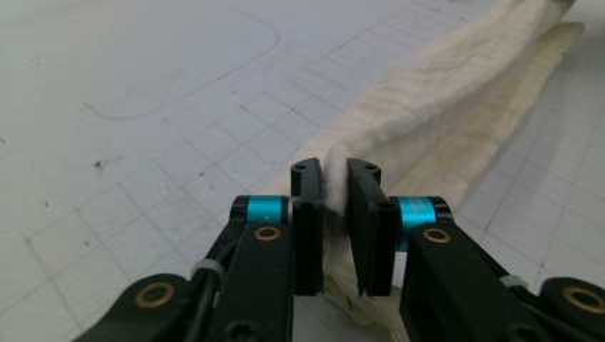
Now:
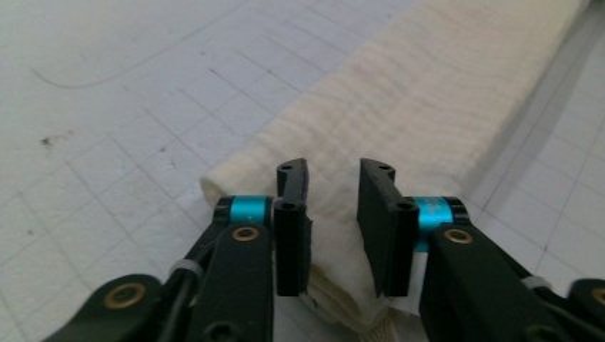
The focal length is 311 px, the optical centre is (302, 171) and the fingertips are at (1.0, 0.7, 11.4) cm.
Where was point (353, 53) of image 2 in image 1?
[365, 95]
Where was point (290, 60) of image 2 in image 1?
[310, 100]
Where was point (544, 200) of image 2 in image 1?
[538, 223]
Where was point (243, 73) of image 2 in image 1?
[270, 110]
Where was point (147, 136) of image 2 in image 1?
[188, 162]
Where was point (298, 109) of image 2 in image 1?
[320, 139]
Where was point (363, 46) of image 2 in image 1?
[371, 88]
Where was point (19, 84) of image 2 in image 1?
[73, 115]
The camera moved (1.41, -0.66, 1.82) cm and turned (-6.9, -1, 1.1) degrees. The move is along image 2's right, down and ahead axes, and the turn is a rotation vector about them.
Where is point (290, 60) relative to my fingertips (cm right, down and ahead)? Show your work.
Same point in image 1: (310, 100)
Lens distortion: small
Without the rotation = (310, 100) rotated by (6.9, 1, -1.1) degrees = (314, 59)
Disparity in x = 314 - 290 = 24 px
Pixels from centre = 314 - 302 = 12 px
Depth = (focal length * move right - pixels from centre * move ahead) / disparity = (311 * 1.41 - 12 * 1.82) / 24 = (438.51 - 21.84) / 24 = 416.67 / 24 = 17.4 cm
Right of the camera = (x - centre x) * depth / focal length = (290 - 302) * 17.4 / 311 = -0.7 cm
Down from the camera = (y - centre y) * depth / focal length = (60 - 171) * 17.4 / 311 = -6.2 cm
Offset = (right, down, depth) - fingertips = (-0.7, -6.2, 17.4) - (1.0, 0.7, 11.4) = (-1.7, -6.9, 6.0) cm
Between the fingers? no
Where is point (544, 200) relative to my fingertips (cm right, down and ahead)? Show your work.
Same point in image 1: (538, 223)
Lens distortion: small
Without the rotation = (538, 223) rotated by (6.9, 1, -1.1) degrees = (544, 181)
Disparity in y = 181 - 200 = -19 px
Pixels from centre = 181 - 171 = 10 px
Depth = (focal length * move down - pixels from centre * move ahead) / disparity = (311 * (-0.66) - 10 * 1.82) / (-19) = (-205.26 - 18.2) / (-19) = -223.46 / (-19) = 11.8 cm
Right of the camera = (x - centre x) * depth / focal length = (544 - 302) * 11.8 / 311 = 9.2 cm
Down from the camera = (y - centre y) * depth / focal length = (200 - 171) * 11.8 / 311 = 1.1 cm
Offset = (right, down, depth) - fingertips = (9.2, 1.1, 11.8) - (1.0, 0.7, 11.4) = (8.2, 0.4, 0.4) cm
Between the fingers? no
